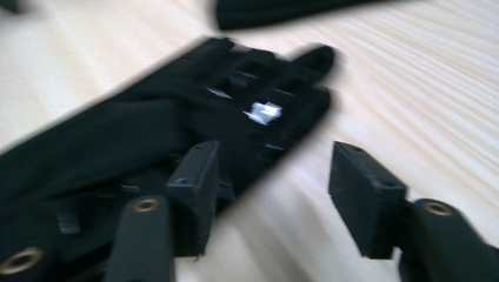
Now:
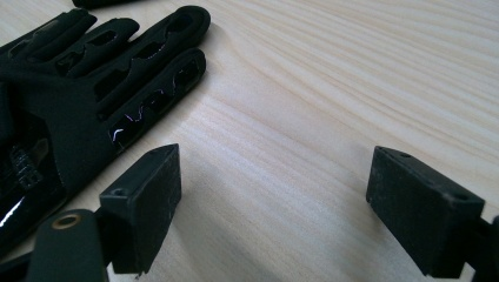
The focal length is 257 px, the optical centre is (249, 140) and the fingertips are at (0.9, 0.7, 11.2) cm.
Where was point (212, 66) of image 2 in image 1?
[337, 104]
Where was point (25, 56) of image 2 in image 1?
[186, 77]
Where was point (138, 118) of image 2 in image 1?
[278, 146]
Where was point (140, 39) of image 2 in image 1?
[279, 72]
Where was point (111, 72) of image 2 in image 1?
[255, 99]
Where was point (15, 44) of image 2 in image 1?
[177, 64]
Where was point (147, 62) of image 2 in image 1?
[286, 94]
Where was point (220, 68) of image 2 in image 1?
[344, 107]
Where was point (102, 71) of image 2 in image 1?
[248, 97]
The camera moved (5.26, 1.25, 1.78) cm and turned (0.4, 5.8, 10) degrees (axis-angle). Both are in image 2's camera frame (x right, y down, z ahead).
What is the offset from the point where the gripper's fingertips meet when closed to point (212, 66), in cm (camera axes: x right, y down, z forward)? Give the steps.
Same point in image 1: (337, 104)
Lens distortion: small
With the camera's turn undone = (337, 104) rotated by (-0.4, -5.8, -10) degrees = (302, 95)
Parallax in x = 302 - 212 = 90 px
Pixels from centre = 302 - 249 = 53 px
Depth = (focal length * move right - pixels from centre * move ahead) / parallax = (257 * 5.26 - 53 * 1.78) / 90 = (1351.82 - 94.34) / 90 = 1257.48 / 90 = 14.0 cm
Right of the camera = (x - centre x) * depth / focal length = (212 - 249) * 14.0 / 257 = -2.0 cm
Down from the camera = (y - centre y) * depth / focal length = (66 - 140) * 14.0 / 257 = -4.0 cm
From the fingertips = (right, down, depth) - fingertips = (-2.0, -4.0, 14.0) - (0.9, 0.7, 11.2) = (-2.9, -4.7, 2.8) cm
Between the fingers? no
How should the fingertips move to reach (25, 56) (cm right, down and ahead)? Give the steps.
Same point in image 1: (186, 77)
Lens distortion: small
With the camera's turn undone = (186, 77) rotated by (-0.4, -5.8, -10) degrees = (148, 91)
Parallax in x = 148 - 25 = 123 px
Pixels from centre = 148 - 249 = -101 px
Depth = (focal length * move right - pixels from centre * move ahead) / parallax = (257 * 5.26 - (-101) * 1.78) / 123 = (1351.82 - (-179.78)) / 123 = 1531.6 / 123 = 12.5 cm
Right of the camera = (x - centre x) * depth / focal length = (25 - 249) * 12.5 / 257 = -10.9 cm
Down from the camera = (y - centre y) * depth / focal length = (56 - 140) * 12.5 / 257 = -4.1 cm
From the fingertips = (right, down, depth) - fingertips = (-10.9, -4.1, 12.5) - (0.9, 0.7, 11.2) = (-11.8, -4.8, 1.3) cm
Between the fingers? no
